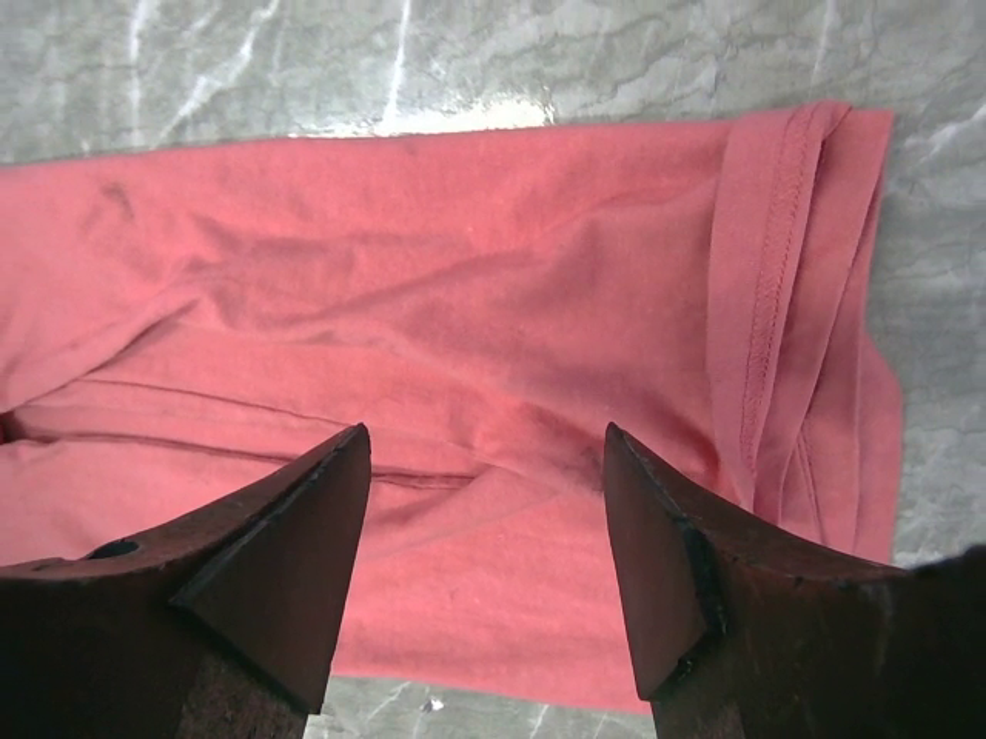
1. Would the doubled-over hem need to be moved right to sit directly in line with the unmoving gripper?
No.
2. With the cloth at (462, 262) as the reference, is the doubled-over hem to its left or right in the image?
right
3. Moving the gripper 100 millimetres ahead, are its fingertips left short of the cloth at (462, 262)?
No.
